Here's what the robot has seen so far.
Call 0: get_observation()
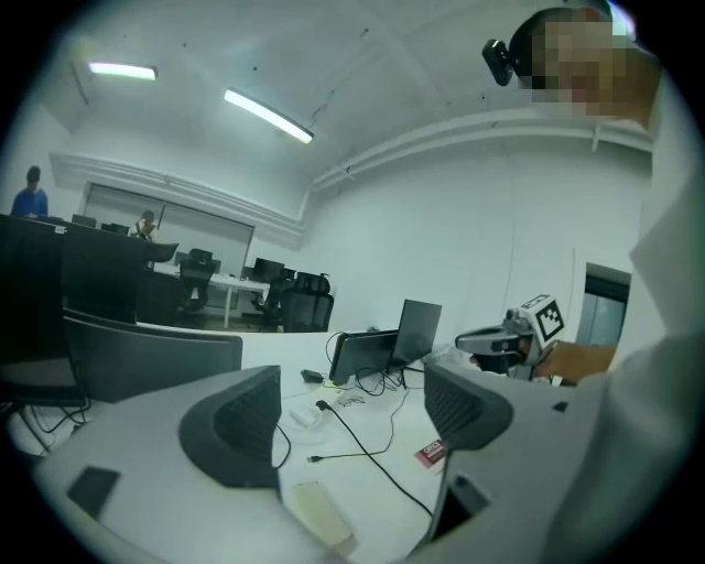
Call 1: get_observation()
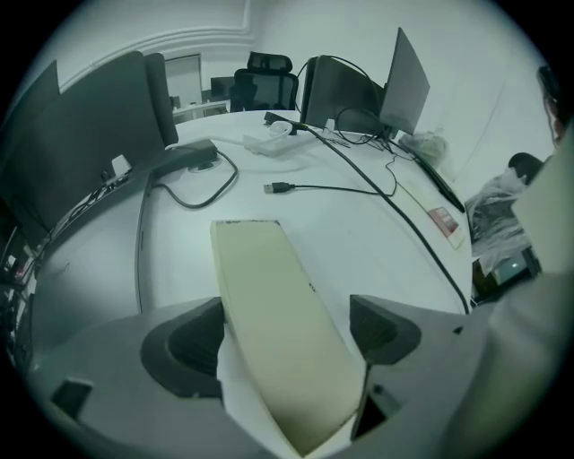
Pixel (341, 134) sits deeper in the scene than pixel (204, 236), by 0.29 m.
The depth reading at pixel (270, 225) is 0.12 m.
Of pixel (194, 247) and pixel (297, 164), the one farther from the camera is pixel (297, 164).
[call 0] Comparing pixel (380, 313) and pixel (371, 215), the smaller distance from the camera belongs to pixel (380, 313).
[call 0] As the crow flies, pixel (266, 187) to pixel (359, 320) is 3.07 m.
